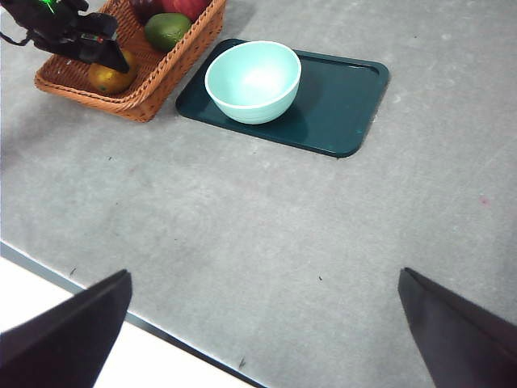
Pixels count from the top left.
Input: Would the hand remain short of the teal bowl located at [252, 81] following a 0.3 m forward move along its axis? (Y/N)
Output: Y
Input: For alignment with the dark teal plate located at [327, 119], is a rightward move of the end effector required? (Y/N)
Output: Y
Input: After going 0.8 m forward, am I still short of the dark teal plate? (Y/N)
Output: N
Input: Verify: TCP axis passes within 0.02 m of the teal bowl. (Y/N)
Output: N
